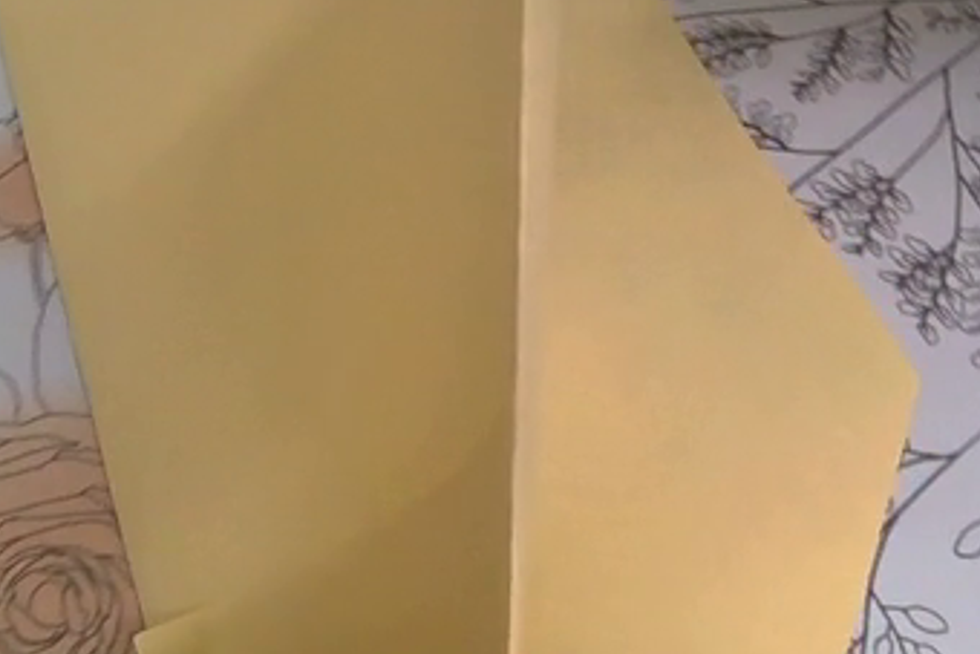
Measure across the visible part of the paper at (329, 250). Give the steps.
True span ≈ 9.2 cm
Edge pixels: (69, 309), (752, 156)
Apparent span = √((752 − 69)² + (309 − 156)²) = 700 px
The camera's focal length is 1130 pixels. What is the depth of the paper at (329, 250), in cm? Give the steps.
Distance from the camera = focal length × true span ÷ apparent span = 1130 × 9.2 ÷ 700 = 14.9 cm
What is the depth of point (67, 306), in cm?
13.5
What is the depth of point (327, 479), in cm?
12.3
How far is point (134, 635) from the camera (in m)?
0.116
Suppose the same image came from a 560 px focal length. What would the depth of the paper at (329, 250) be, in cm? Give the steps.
Distance from the camera = focal length × true span ÷ apparent span = 560 × 9.2 ÷ 700 = 7.4 cm
